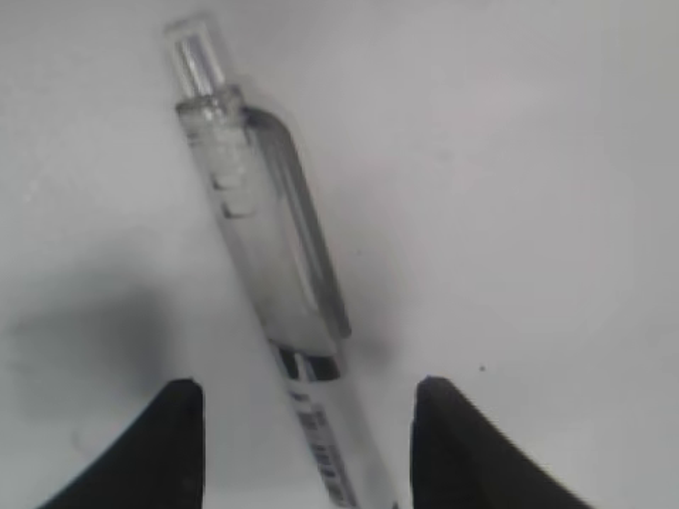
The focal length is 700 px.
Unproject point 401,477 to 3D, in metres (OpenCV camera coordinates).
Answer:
(0.012, 0.044, 0.141)

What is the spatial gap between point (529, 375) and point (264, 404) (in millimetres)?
51

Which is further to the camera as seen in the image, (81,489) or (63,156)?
(63,156)

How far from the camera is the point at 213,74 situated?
0.11 metres

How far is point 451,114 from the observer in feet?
0.39

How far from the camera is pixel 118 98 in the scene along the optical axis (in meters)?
0.11

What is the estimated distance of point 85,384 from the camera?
12.3 centimetres

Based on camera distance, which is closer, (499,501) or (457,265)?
(499,501)

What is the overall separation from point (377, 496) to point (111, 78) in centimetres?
8.8

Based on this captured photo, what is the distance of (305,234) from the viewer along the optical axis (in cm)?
11.5

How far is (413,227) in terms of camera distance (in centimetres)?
12.3

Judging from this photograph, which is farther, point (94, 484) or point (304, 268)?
point (304, 268)

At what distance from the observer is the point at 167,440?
94 mm

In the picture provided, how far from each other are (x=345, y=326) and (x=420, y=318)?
15 millimetres

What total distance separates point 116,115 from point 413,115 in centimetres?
4.8

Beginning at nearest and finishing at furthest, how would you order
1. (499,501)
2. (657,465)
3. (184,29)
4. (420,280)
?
(499,501), (184,29), (420,280), (657,465)

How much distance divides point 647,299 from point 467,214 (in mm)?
40

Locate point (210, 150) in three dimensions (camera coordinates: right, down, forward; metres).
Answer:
(-0.020, -0.016, 0.109)

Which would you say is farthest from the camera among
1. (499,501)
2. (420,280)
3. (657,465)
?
(657,465)

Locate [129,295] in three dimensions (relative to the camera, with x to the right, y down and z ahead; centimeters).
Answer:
(-3.6, 0.7, 11.9)

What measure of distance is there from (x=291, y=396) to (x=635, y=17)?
0.09m

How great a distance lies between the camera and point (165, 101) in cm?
11.0

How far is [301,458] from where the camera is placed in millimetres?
136
